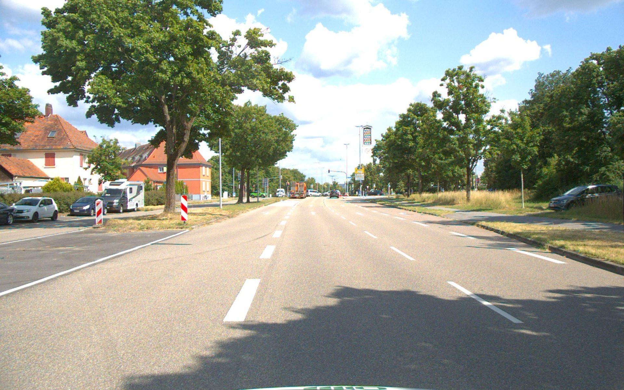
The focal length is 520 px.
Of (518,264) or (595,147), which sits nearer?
(518,264)

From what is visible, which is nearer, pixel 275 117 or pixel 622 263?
pixel 622 263

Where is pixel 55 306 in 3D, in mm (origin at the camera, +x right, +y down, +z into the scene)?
(-3457, 1449, 6923)

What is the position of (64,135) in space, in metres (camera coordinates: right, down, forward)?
(-29.03, -6.18, 60.36)

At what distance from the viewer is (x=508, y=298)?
7834 millimetres

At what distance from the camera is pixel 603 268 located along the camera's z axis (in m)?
11.0

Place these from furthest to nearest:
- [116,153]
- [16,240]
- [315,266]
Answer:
[116,153] → [16,240] → [315,266]

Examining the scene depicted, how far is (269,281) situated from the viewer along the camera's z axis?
8828 millimetres

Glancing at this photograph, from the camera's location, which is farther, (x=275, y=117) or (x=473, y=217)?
(x=275, y=117)

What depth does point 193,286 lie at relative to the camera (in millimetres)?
8423

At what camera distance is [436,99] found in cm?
5163

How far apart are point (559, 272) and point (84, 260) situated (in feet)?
32.8

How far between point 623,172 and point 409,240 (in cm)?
4547

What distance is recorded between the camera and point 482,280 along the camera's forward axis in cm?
929

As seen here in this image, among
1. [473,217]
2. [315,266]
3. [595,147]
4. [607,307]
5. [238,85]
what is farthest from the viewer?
[595,147]

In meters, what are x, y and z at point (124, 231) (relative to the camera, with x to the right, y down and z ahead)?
(-7.54, 1.48, 20.59)

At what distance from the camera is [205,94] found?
23434 millimetres

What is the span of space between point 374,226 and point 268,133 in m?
34.8

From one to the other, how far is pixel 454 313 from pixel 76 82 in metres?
25.4

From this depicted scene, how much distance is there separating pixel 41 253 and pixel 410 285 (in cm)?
969

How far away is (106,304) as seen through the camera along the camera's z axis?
23.2ft

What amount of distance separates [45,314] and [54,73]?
75.2 feet

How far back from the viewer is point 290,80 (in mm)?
28403
